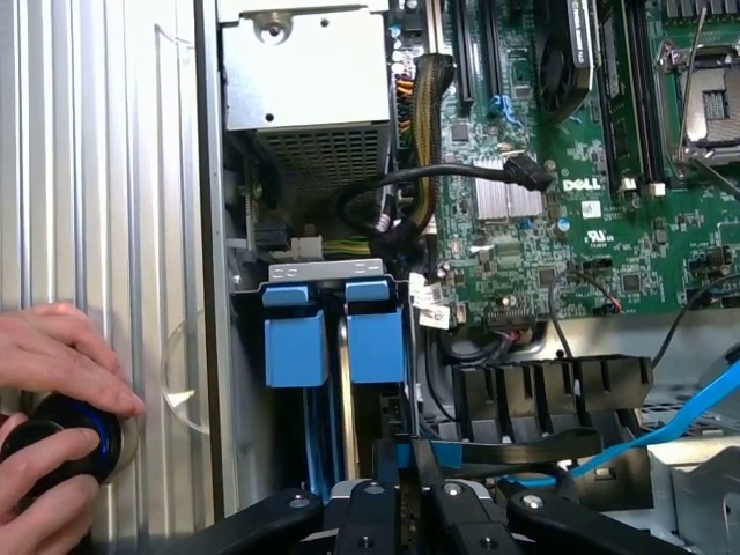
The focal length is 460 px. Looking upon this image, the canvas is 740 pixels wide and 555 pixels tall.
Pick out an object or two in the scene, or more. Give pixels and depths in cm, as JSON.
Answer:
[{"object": "black knob", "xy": [90, 430], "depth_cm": 28.9}, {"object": "disk", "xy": [377, 343], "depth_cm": 17.5}]

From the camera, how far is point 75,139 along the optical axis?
1.148 feet

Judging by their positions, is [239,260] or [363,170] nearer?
[239,260]

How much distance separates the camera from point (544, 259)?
317 millimetres

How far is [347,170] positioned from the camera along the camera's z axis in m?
0.228

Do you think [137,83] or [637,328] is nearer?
[637,328]

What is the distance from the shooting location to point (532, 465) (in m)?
0.170

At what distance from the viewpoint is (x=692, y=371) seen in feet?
1.062

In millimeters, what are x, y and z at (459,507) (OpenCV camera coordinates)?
(20, 49, 100)

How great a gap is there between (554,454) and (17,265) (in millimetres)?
386

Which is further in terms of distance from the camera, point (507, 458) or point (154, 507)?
point (154, 507)

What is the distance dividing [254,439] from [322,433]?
0.030m

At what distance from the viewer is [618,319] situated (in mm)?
326

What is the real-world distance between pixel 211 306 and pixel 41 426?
0.202 meters

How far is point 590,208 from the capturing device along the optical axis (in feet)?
1.045

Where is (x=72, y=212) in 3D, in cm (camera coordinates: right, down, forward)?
(-22.7, -5.4, 34.5)

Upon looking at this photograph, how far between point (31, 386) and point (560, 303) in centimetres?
34.5

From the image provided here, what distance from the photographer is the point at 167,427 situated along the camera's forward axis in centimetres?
33.2
